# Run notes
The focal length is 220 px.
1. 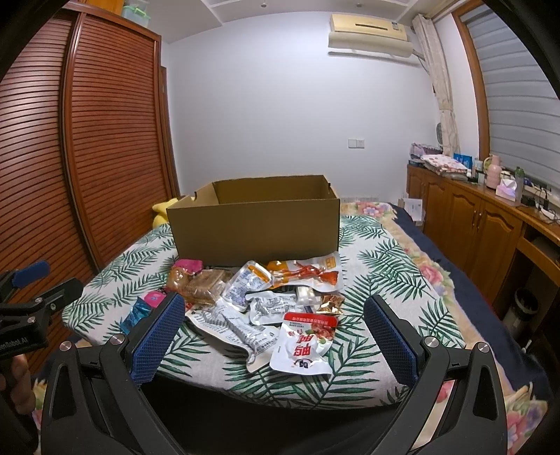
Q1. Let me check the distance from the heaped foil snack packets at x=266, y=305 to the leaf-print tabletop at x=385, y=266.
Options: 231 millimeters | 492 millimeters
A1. 231 millimeters

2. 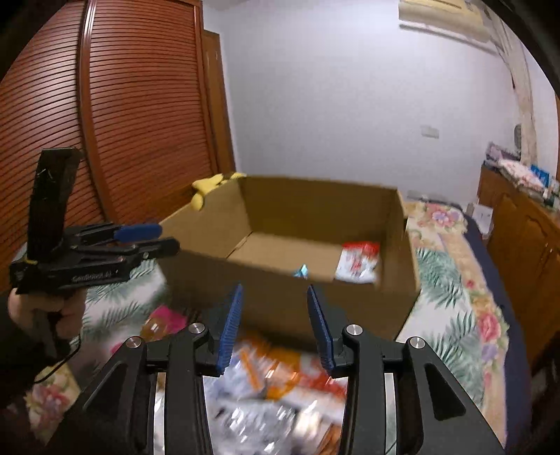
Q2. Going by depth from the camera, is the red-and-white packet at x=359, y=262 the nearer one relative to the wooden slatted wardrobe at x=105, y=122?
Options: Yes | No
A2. Yes

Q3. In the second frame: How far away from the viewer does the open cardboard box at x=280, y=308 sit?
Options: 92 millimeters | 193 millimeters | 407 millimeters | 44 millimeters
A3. 193 millimeters

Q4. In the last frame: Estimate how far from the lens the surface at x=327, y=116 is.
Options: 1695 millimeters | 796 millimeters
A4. 1695 millimeters

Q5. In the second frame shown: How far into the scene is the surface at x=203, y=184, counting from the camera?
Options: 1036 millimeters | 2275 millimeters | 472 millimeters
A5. 1036 millimeters

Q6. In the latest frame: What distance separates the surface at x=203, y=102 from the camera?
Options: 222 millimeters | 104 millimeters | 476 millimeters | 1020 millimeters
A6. 1020 millimeters

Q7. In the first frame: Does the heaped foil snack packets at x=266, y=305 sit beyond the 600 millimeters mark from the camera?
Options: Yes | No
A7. No

